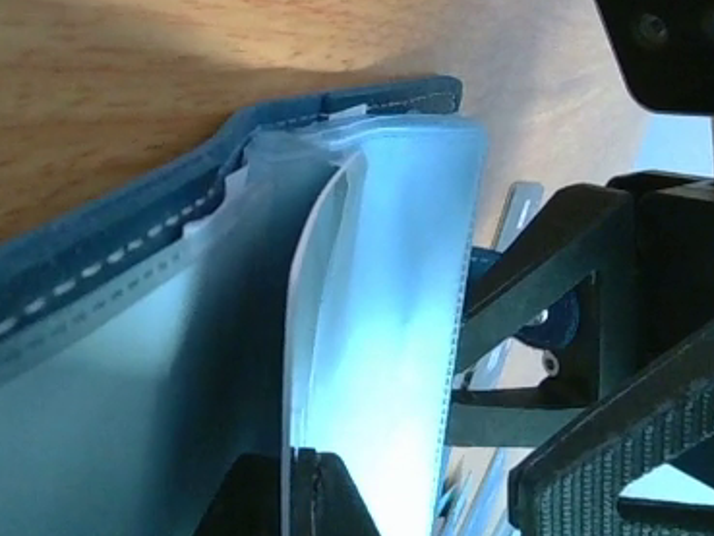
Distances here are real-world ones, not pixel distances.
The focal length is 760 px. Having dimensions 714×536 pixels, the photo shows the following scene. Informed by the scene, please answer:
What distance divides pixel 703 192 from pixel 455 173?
0.082m

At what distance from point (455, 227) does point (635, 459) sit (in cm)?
4.6

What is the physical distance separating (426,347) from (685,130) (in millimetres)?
638

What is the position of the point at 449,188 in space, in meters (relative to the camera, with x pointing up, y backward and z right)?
(0.013, -0.126, 0.015)

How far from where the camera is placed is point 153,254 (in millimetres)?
73

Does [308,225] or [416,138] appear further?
[416,138]

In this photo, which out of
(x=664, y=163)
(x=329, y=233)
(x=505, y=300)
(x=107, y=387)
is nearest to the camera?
(x=107, y=387)

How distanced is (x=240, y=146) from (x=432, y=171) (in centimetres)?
4.3

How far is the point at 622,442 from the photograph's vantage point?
12.2 centimetres

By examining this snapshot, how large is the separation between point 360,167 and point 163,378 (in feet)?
0.139

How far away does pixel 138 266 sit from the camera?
72mm

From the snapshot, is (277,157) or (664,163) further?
(664,163)

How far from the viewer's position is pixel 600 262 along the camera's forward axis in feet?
0.592

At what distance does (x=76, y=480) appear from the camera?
0.068m

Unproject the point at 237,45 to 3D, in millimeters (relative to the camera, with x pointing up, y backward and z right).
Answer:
(26, -85, -14)

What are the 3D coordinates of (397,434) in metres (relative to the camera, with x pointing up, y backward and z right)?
(-0.029, -0.138, 0.007)

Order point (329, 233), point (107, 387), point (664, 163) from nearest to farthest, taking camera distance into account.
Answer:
point (107, 387) → point (329, 233) → point (664, 163)

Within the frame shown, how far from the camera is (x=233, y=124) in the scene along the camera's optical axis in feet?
0.285

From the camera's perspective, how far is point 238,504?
0.255 feet

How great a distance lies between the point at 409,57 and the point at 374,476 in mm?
74

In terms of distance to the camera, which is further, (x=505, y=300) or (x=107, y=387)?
(x=505, y=300)

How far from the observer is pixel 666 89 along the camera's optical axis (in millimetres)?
172

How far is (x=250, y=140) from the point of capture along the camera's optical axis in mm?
88
